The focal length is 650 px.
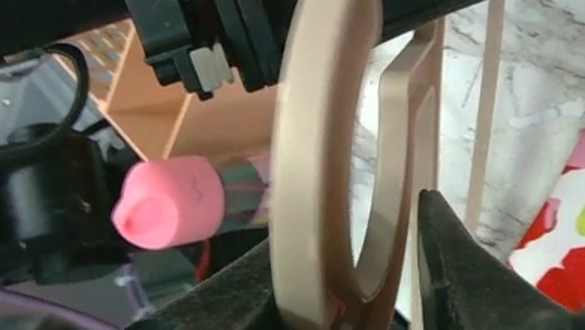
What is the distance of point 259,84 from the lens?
0.490 feet

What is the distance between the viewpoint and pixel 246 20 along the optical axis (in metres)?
0.143

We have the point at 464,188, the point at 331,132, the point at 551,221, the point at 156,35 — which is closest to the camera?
the point at 331,132

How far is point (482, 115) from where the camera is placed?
32.3cm

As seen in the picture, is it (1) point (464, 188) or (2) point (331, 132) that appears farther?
(1) point (464, 188)

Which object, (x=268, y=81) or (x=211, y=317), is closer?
(x=211, y=317)

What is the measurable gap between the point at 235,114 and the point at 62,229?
110 millimetres

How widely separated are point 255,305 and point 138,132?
0.324m

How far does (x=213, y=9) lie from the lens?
144mm

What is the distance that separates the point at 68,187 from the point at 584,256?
0.904 ft

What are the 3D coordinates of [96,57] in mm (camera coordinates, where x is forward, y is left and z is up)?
(472, 133, 75)

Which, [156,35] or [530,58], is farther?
[530,58]

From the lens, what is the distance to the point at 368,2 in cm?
9.1

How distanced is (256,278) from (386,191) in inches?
1.57

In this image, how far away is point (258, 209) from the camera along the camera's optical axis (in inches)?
13.77

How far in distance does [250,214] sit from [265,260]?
0.244 metres

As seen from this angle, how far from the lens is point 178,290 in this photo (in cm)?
51.1

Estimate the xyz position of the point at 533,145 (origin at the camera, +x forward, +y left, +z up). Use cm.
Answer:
(30.9, -12.0, 0.9)

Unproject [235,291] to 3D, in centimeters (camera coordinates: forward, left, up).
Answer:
(9.1, 0.7, -1.7)

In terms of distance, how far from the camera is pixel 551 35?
29.8cm

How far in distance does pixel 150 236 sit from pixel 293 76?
0.810ft

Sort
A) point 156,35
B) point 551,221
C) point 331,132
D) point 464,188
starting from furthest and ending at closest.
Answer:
1. point 464,188
2. point 551,221
3. point 156,35
4. point 331,132

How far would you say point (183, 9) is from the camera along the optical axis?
13.9 cm
